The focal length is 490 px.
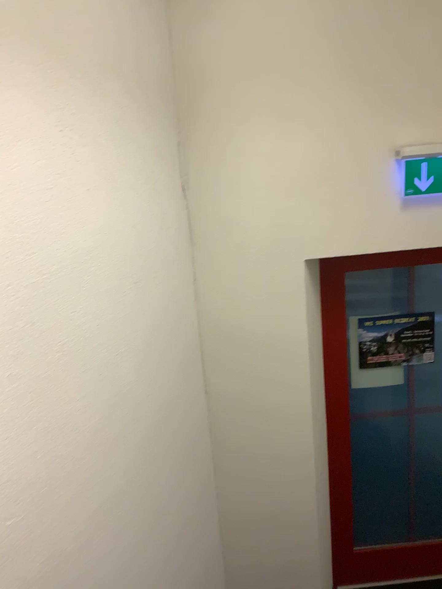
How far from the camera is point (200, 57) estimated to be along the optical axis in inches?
80.2

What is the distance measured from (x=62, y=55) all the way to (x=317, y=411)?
213cm

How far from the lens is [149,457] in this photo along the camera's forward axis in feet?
6.16

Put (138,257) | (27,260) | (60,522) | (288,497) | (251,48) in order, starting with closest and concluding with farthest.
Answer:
(27,260) → (60,522) → (138,257) → (251,48) → (288,497)

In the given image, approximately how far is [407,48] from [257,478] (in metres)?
2.10

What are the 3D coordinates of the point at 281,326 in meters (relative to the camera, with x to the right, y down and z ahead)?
(0.28, 0.18, 2.29)

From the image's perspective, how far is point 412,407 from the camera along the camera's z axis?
2818 millimetres

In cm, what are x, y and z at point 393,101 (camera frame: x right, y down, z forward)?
(75, -81, 211)

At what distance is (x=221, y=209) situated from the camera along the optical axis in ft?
7.14

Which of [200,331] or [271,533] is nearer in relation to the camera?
[200,331]

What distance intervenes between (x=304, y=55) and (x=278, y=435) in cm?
174

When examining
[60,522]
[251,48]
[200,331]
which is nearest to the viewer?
[60,522]

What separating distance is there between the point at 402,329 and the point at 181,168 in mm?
1488

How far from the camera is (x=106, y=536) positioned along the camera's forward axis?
1.60 metres

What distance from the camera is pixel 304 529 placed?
8.32 feet

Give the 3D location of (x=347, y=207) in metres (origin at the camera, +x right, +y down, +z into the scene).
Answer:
(0.57, -0.36, 2.20)

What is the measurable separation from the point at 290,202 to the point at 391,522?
2.17 meters

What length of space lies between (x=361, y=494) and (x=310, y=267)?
1583mm

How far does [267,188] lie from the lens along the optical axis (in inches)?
85.3

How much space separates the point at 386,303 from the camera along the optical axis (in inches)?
104

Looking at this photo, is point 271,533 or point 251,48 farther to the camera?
point 271,533

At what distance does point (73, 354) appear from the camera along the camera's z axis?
57.1 inches

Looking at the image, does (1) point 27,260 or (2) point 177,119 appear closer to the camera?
(1) point 27,260
